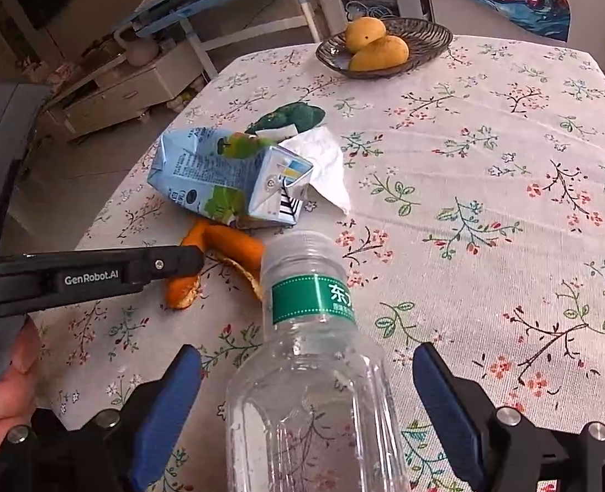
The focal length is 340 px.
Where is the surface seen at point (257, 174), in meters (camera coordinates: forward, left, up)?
(0.189, 0.026, 0.041)

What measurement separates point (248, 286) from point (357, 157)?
121 millimetres

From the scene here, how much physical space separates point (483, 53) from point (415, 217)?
0.804 feet

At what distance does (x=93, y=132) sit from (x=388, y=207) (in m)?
2.57

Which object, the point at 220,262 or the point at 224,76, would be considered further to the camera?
the point at 224,76

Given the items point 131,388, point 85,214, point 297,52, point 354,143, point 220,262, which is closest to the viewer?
point 131,388

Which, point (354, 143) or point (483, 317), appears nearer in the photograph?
point (483, 317)

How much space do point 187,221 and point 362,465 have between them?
0.697 feet

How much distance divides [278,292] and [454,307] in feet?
0.28

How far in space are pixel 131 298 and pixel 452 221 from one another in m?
0.22

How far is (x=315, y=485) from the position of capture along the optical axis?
120 millimetres

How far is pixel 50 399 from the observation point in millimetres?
191

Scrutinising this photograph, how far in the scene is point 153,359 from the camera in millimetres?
188

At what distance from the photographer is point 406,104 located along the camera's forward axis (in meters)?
0.26

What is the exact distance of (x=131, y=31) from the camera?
122.5 centimetres

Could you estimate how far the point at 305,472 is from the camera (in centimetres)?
12.5

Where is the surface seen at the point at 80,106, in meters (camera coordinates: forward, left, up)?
(1.708, 1.413, 0.908)

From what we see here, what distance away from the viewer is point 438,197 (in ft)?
0.64

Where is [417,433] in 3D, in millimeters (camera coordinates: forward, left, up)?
(122, -48, -78)

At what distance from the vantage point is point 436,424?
0.09 meters

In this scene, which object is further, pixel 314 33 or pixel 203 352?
pixel 314 33

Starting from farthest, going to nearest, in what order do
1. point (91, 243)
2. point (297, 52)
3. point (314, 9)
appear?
point (314, 9) → point (297, 52) → point (91, 243)

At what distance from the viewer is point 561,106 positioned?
204mm
